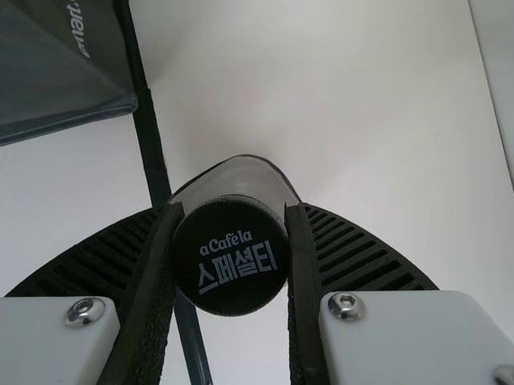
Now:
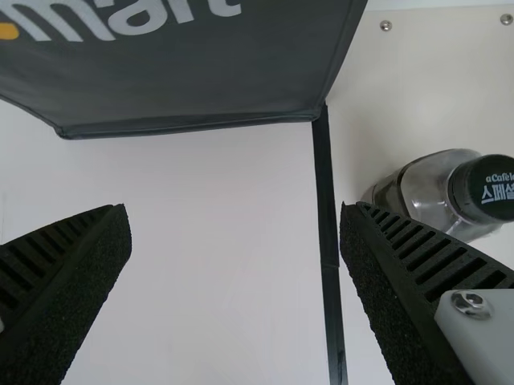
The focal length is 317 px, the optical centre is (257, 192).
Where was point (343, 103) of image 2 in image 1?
[169, 83]
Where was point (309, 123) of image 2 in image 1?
[130, 114]
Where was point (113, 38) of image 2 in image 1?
out of view
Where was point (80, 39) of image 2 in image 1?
out of view
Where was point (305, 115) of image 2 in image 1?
[121, 106]
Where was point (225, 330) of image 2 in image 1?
out of view
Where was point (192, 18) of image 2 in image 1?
out of view
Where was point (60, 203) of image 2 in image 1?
out of view
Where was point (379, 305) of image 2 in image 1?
on the gripper
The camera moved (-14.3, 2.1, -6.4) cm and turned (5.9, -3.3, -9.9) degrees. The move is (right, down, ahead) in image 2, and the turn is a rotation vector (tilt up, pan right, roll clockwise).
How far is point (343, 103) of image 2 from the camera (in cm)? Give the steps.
Same point in image 1: (169, 83)
Lens distortion: small
With the camera's turn undone = (169, 83) rotated by (-5.9, 3.3, 9.9) degrees = (207, 108)
Parallax in x = 207 − 343 = -136 px
Pixels from centre = 207 − 257 = -50 px
Depth = (focal length × move right − pixels from centre × move ahead) ÷ parallax = (317 × (-14.3) − (-50) × (-6.4)) ÷ (-136) = (-4533.1 − 320) ÷ (-136) = -4853.1 ÷ (-136) = 35.7 cm
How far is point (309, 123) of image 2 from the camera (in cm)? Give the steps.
Same point in image 1: (130, 114)
Lens distortion: small
With the camera's turn undone = (130, 114) rotated by (-5.9, 3.3, 9.9) degrees = (165, 131)
Parallax in x = 165 − 309 = -144 px
Pixels from centre = 165 − 257 = -92 px
Depth = (focal length × move right − pixels from centre × move ahead) ÷ parallax = (317 × (-14.3) − (-92) × (-6.4)) ÷ (-144) = (-4533.1 − 588.8) ÷ (-144) = -5121.9 ÷ (-144) = 35.6 cm
